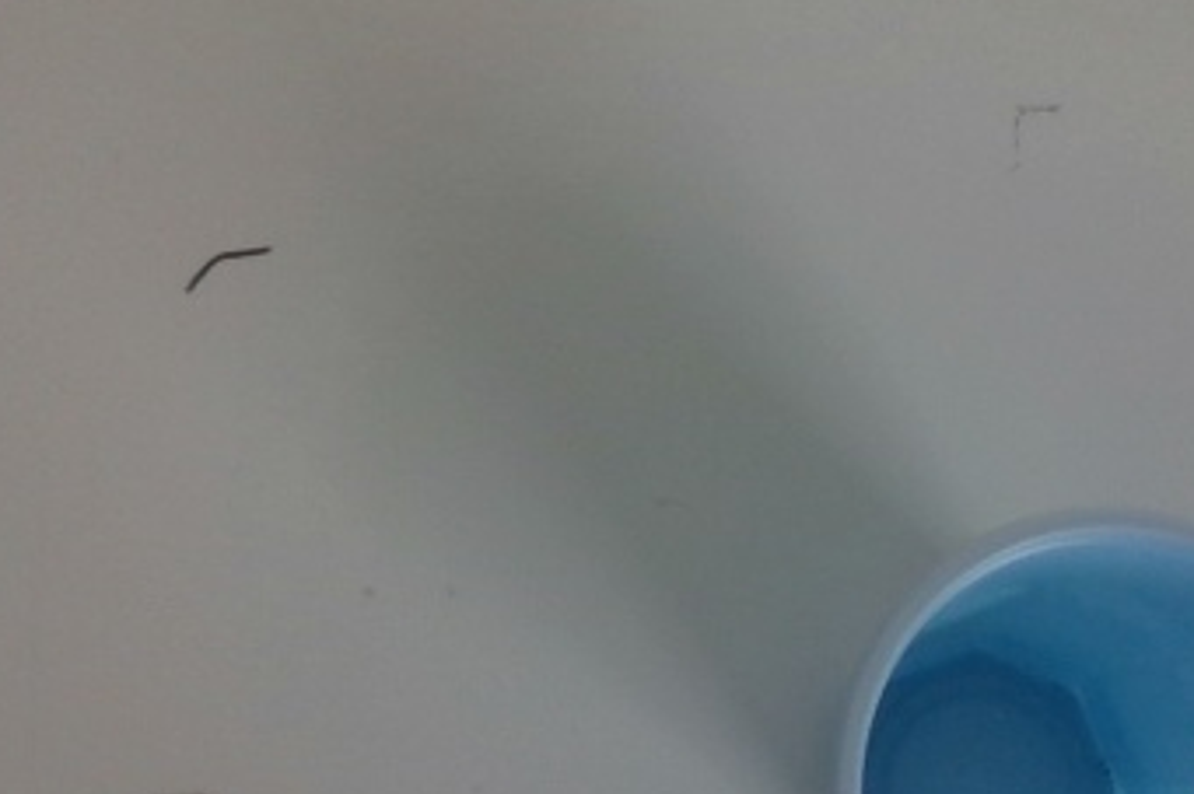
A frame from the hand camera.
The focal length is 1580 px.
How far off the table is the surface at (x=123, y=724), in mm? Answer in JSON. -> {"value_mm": 0}
